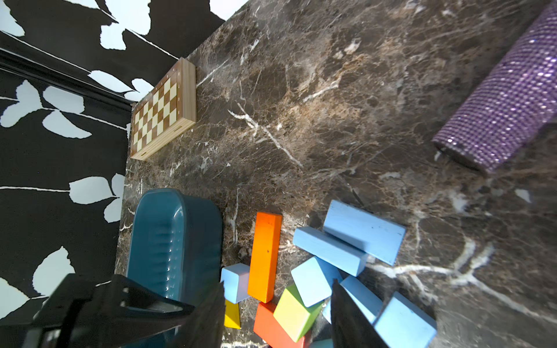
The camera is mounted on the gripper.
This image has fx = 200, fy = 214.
> Working leftmost-first in the camera view, which should be grasped before the other, the orange brick at pixel [267, 221] or the blue brick at pixel [368, 232]?
the orange brick
> To put a marker next to the orange brick at pixel [267, 221] on the side nearest the blue brick at pixel [368, 232], should it go on the right or left of the orange brick at pixel [267, 221] in the photo?
right
